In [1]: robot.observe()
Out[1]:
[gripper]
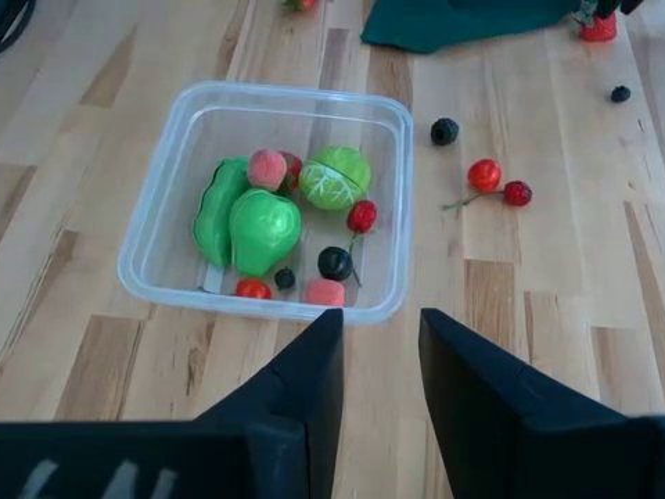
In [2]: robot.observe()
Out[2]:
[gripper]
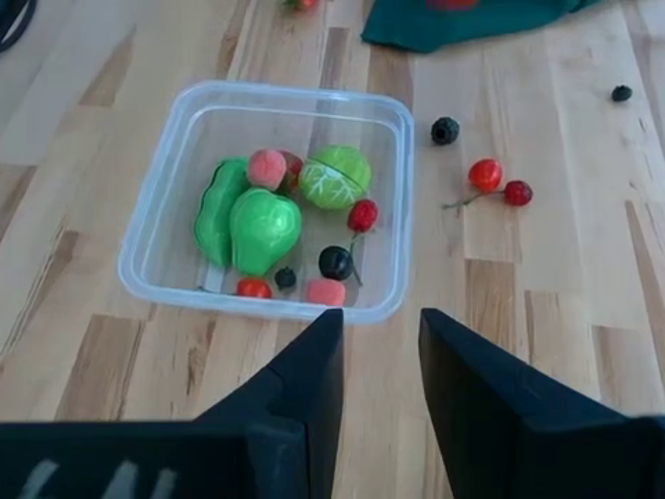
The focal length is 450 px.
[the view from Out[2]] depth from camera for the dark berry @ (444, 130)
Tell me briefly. Close to 0.383 m.
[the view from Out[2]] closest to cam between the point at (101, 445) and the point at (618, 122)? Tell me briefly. The point at (101, 445) sits closer.
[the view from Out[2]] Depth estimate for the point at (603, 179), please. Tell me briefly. 0.382 m or so.
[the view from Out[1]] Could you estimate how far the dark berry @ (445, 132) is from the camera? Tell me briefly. About 0.381 m from the camera.
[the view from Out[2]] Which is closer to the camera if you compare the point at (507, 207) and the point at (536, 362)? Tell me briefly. Pretty sure it's the point at (536, 362).
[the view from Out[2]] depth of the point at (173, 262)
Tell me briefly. The depth is 0.344 m.
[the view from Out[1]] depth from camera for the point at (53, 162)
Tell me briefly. 0.388 m from the camera.
